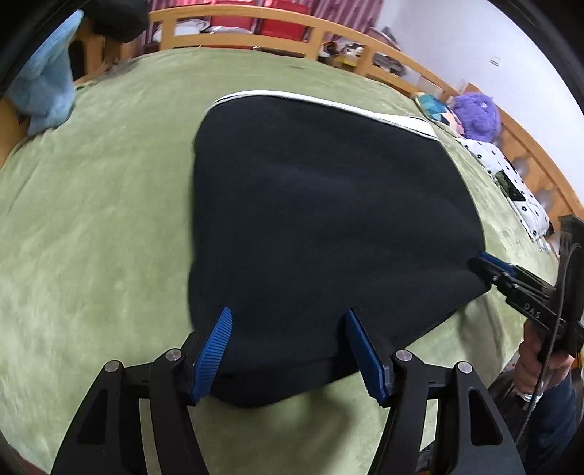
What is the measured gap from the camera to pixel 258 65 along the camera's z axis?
0.542 metres

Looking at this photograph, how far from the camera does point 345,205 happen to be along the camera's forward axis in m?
0.157

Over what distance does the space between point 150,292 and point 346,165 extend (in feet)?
0.613

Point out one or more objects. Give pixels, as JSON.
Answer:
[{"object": "compact black block mid-bed", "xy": [91, 219]}]

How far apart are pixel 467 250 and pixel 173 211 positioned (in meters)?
0.297

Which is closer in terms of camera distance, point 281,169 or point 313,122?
point 281,169

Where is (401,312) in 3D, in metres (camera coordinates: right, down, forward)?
(0.077, 0.040, 0.136)

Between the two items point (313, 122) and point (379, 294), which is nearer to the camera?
point (379, 294)

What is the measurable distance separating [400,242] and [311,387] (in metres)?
0.124

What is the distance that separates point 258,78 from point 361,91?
406 mm

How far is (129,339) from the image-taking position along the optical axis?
11.9 cm

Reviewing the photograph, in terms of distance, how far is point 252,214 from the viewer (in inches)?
5.68

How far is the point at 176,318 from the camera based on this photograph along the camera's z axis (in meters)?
0.137

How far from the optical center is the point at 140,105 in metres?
0.291

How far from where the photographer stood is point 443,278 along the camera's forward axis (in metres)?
0.158

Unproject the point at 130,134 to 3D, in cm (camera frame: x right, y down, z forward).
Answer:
(-23.4, -17.7, 23.8)

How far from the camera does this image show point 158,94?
324 millimetres

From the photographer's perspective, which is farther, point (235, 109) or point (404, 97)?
point (404, 97)
